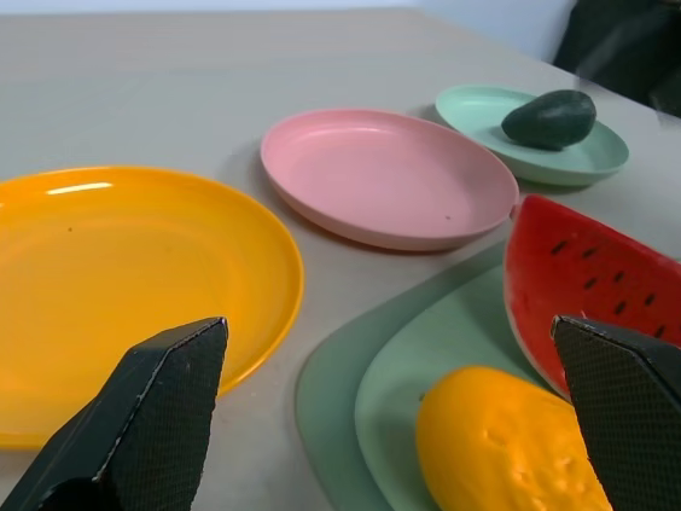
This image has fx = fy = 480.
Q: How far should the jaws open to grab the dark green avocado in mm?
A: 52
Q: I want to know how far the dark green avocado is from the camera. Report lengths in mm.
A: 424
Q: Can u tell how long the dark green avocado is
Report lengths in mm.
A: 77
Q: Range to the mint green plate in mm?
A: 450
